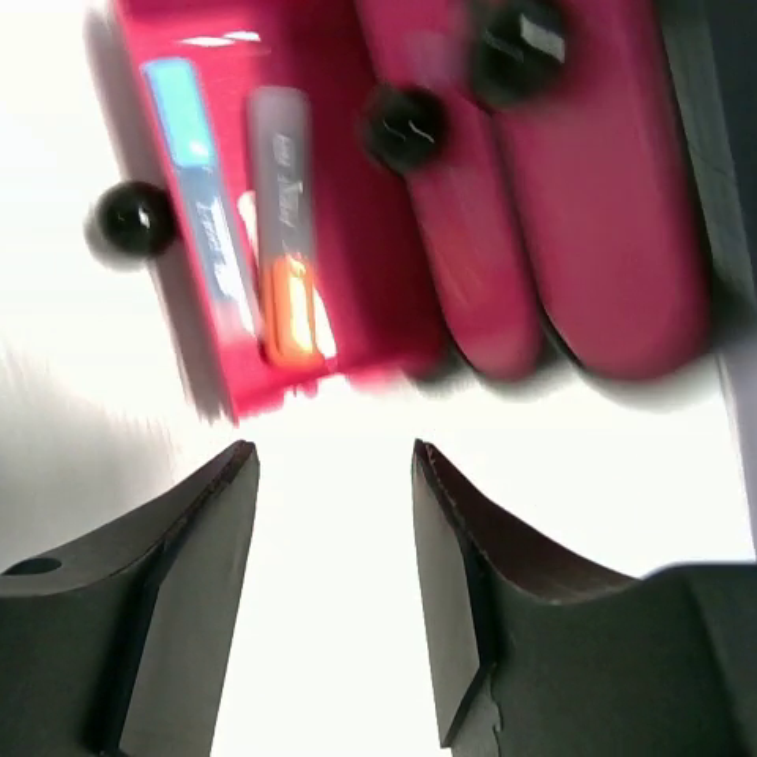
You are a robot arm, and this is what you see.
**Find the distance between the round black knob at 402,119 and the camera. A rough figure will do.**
I'd estimate 20 cm.

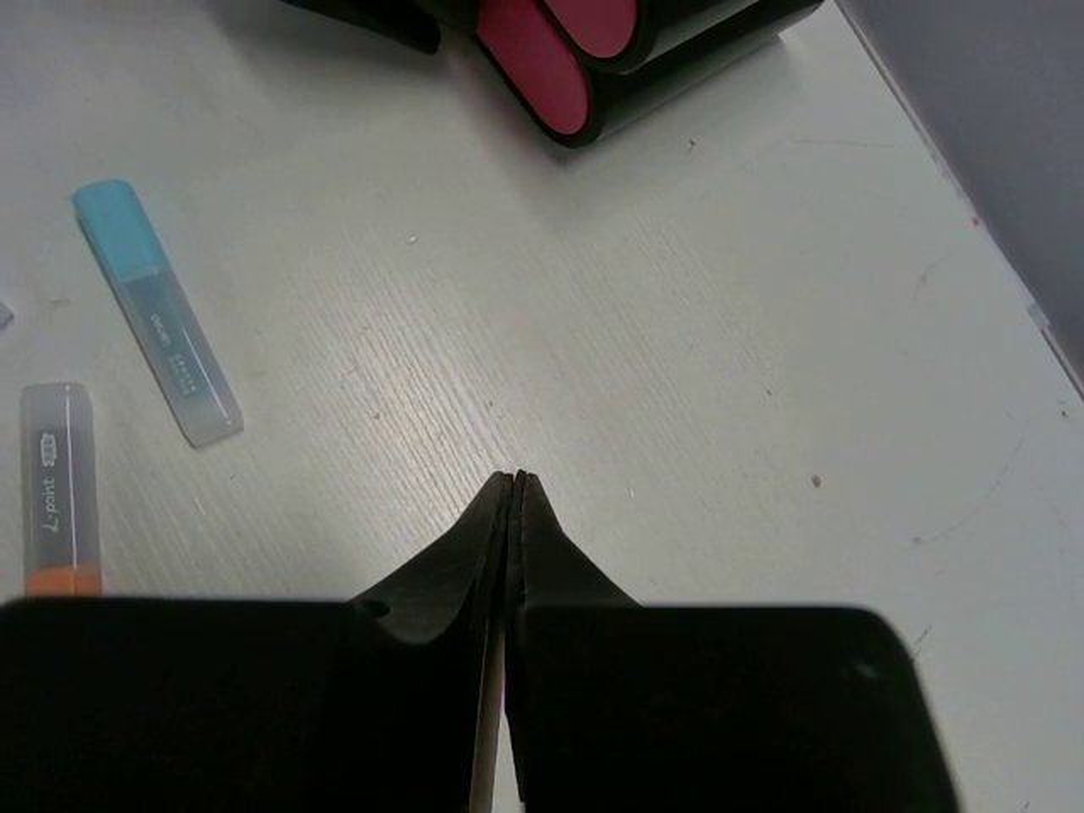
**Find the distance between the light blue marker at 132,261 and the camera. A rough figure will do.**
I'd estimate 27 cm.

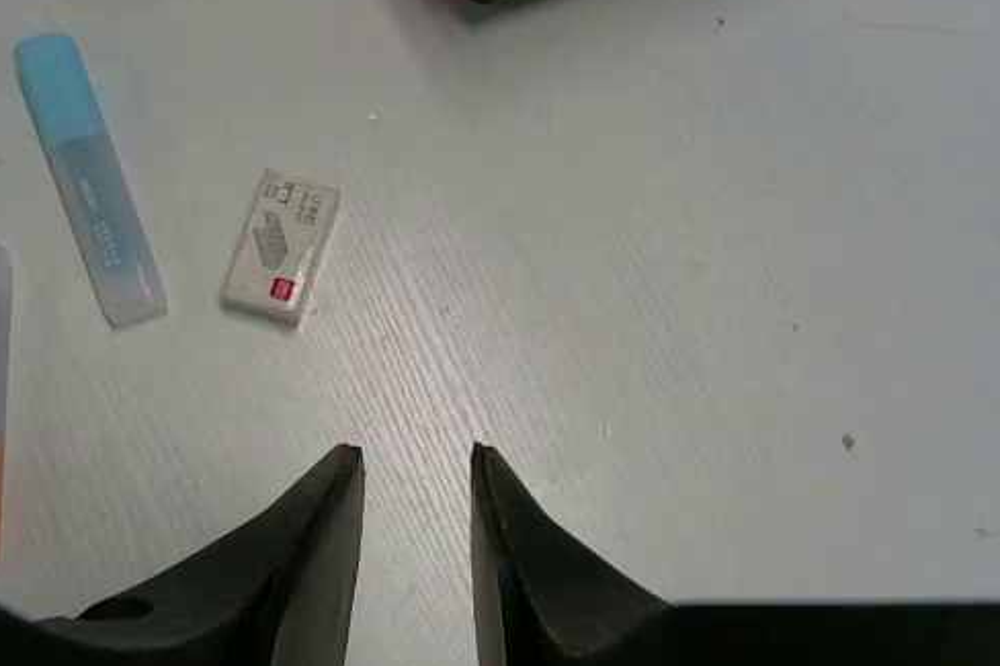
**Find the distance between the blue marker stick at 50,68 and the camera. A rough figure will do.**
I'd estimate 31 cm.

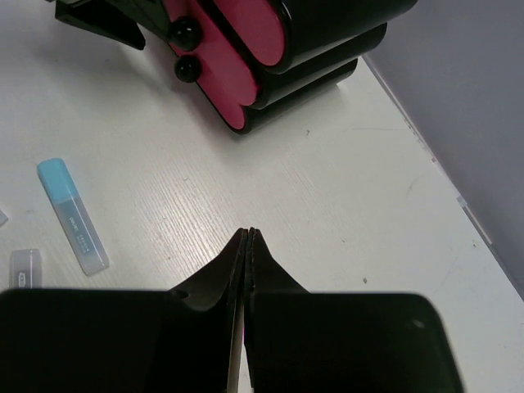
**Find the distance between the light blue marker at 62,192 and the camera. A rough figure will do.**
I'd estimate 30 cm.

